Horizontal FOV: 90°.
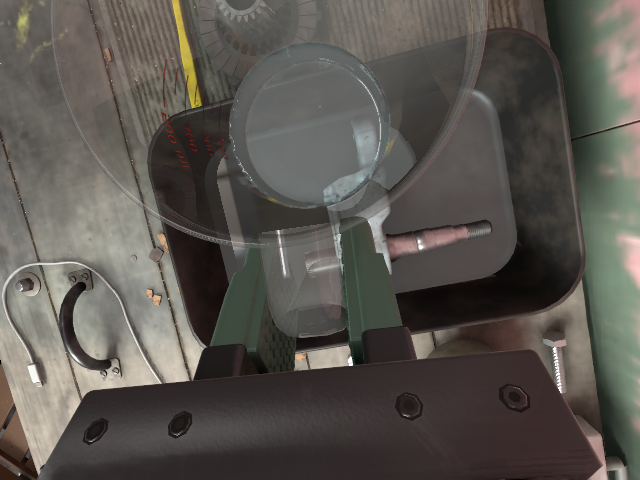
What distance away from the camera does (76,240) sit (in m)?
0.340

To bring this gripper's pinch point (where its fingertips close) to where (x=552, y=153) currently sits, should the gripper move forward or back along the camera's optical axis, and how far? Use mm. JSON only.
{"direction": "forward", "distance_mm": 97}

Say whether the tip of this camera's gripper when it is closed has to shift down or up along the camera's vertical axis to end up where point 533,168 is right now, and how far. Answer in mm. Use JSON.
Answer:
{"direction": "up", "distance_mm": 64}

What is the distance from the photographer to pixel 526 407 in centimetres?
5.3

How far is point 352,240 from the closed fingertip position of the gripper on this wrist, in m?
0.029

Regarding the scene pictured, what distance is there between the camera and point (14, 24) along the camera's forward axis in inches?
12.53

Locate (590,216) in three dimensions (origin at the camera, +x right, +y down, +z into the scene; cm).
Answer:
(23.6, -2.0, 27.9)

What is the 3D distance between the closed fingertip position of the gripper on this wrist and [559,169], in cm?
20.2

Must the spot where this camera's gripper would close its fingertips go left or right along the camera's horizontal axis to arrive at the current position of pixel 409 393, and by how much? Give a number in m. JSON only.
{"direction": "right", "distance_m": 0.017}

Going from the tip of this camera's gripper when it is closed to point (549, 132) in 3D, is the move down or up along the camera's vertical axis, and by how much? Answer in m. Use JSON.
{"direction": "up", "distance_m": 0.084}

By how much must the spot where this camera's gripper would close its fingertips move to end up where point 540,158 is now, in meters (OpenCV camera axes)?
(0.166, -0.069, 0.109)

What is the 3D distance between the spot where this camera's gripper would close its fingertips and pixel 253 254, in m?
0.031

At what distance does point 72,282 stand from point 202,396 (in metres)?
0.366

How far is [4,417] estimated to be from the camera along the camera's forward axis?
659 mm

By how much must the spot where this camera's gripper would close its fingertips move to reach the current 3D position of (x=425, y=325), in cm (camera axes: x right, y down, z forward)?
(8.1, 5.7, 11.2)

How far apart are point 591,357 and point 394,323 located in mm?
340

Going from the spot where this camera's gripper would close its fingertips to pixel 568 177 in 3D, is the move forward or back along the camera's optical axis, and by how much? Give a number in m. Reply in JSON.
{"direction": "forward", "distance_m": 0.088}

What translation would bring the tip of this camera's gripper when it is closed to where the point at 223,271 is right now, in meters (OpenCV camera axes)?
(-0.093, 0.023, 0.180)

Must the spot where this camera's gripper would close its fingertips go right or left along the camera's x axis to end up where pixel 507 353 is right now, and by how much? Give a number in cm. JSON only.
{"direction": "right", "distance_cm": 3.7}

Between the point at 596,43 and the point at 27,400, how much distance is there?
648 mm
